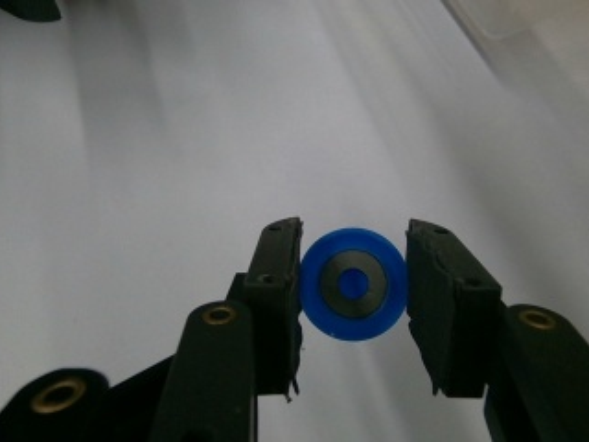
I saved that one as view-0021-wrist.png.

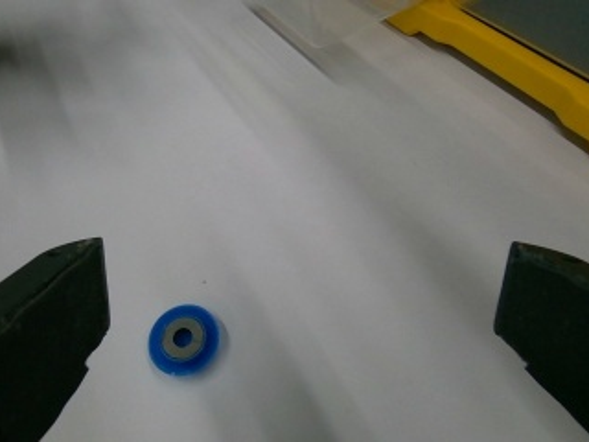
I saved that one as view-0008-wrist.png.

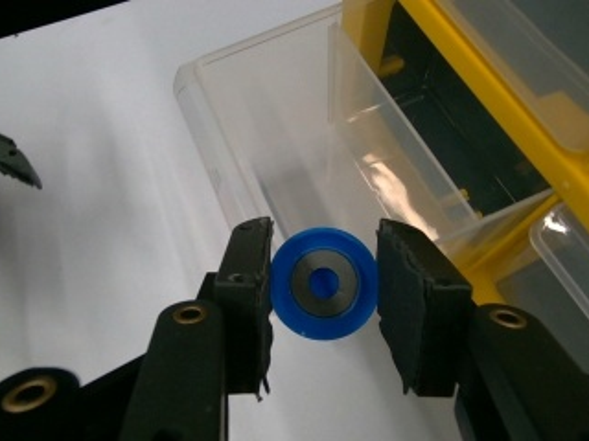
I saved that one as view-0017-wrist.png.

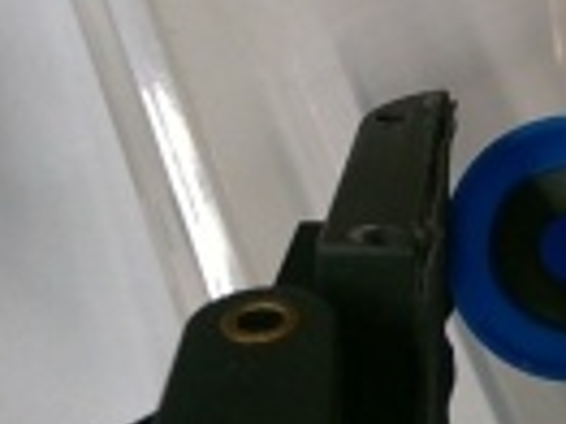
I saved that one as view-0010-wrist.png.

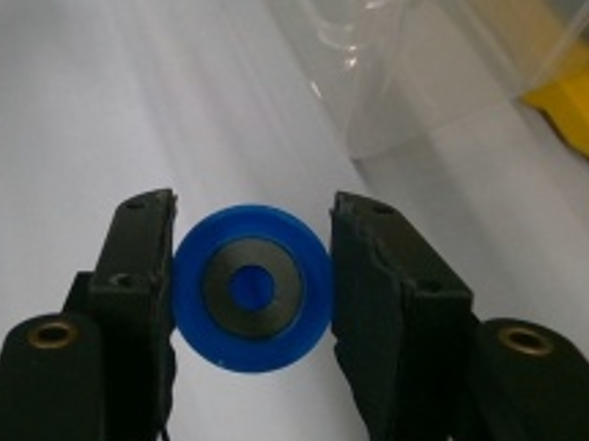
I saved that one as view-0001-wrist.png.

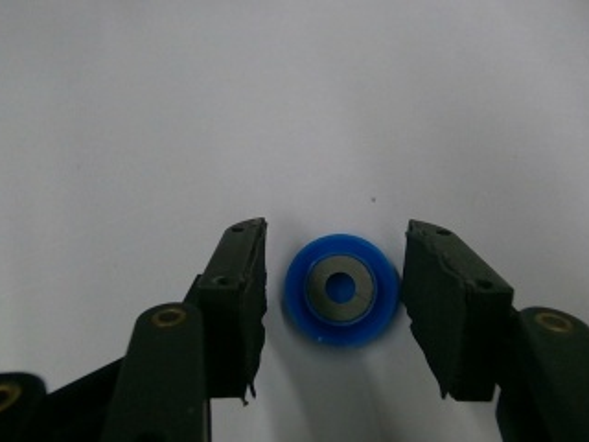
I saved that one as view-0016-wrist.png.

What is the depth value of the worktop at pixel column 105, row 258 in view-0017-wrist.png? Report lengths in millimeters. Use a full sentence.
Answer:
Relative to the camera, the worktop at pixel column 105, row 258 in view-0017-wrist.png sits at a depth of 248 millimeters.
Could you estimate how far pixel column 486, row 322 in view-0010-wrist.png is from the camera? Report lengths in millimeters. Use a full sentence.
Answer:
The z-distance from the camera to pixel column 486, row 322 in view-0010-wrist.png is 85 millimeters.
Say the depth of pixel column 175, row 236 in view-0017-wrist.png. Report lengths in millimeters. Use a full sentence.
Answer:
Along the camera's viewing axis, pixel column 175, row 236 in view-0017-wrist.png is 253 millimeters out.
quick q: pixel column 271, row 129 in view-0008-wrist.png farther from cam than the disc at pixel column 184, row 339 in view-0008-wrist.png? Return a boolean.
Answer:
True
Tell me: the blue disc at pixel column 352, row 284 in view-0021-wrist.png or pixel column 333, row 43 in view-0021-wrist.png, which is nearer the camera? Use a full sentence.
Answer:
For the blue disc at pixel column 352, row 284 in view-0021-wrist.png versus pixel column 333, row 43 in view-0021-wrist.png, closer to the camera is the blue disc at pixel column 352, row 284 in view-0021-wrist.png.
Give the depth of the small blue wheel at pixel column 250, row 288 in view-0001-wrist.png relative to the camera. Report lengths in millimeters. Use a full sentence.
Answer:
The range from the camera to the small blue wheel at pixel column 250, row 288 in view-0001-wrist.png is 86 millimeters.
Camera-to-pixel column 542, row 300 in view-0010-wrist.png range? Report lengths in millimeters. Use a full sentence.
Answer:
Looking through the camera, pixel column 542, row 300 in view-0010-wrist.png is about 83 millimeters away.
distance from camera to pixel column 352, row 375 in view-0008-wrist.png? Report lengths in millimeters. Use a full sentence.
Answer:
The scene depth at pixel column 352, row 375 in view-0008-wrist.png is 161 millimeters.
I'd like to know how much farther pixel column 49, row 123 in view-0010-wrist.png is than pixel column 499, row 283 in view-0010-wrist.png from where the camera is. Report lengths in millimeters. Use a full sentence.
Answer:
From the camera, pixel column 49, row 123 in view-0010-wrist.png is more distant than pixel column 499, row 283 in view-0010-wrist.png by 167 millimeters.
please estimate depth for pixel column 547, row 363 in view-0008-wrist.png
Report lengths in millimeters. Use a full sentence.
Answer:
Looking through the camera, pixel column 547, row 363 in view-0008-wrist.png is about 83 millimeters away.
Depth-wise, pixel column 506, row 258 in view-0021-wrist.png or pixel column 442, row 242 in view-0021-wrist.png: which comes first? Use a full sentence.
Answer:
Of pixel column 506, row 258 in view-0021-wrist.png and pixel column 442, row 242 in view-0021-wrist.png, nearest the camera position is pixel column 442, row 242 in view-0021-wrist.png.
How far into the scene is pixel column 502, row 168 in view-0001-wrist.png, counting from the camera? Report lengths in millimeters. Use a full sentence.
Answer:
Judging by eye, pixel column 502, row 168 in view-0001-wrist.png is 237 millimeters from the camera.
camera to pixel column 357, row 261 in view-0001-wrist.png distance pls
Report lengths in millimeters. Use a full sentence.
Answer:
Judging by eye, pixel column 357, row 261 in view-0001-wrist.png is 86 millimeters from the camera.
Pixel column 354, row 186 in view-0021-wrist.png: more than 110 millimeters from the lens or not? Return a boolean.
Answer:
True
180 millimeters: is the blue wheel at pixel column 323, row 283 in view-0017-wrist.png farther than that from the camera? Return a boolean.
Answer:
False
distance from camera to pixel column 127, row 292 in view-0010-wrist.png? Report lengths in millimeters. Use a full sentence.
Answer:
The camera is separated from pixel column 127, row 292 in view-0010-wrist.png by 234 millimeters.
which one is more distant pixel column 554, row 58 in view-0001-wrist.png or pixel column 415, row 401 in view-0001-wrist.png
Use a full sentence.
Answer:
As for pixel column 554, row 58 in view-0001-wrist.png and pixel column 415, row 401 in view-0001-wrist.png, the farther away is pixel column 554, row 58 in view-0001-wrist.png.
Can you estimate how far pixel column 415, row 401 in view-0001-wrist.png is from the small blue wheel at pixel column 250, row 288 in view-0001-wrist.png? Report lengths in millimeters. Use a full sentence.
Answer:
The estimated distance from pixel column 415, row 401 in view-0001-wrist.png to the small blue wheel at pixel column 250, row 288 in view-0001-wrist.png is 26 millimeters.
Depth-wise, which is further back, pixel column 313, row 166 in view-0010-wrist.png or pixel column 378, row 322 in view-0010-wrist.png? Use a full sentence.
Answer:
Between pixel column 313, row 166 in view-0010-wrist.png and pixel column 378, row 322 in view-0010-wrist.png, the object deeper in the scene is pixel column 313, row 166 in view-0010-wrist.png.
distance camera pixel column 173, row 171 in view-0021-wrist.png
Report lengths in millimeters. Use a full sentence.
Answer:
Pixel column 173, row 171 in view-0021-wrist.png appears at a camera distance of 196 millimeters.
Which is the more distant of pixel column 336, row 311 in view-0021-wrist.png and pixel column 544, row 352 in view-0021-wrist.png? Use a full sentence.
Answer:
From the camera's viewpoint, the farther of pixel column 336, row 311 in view-0021-wrist.png and pixel column 544, row 352 in view-0021-wrist.png is pixel column 336, row 311 in view-0021-wrist.png.
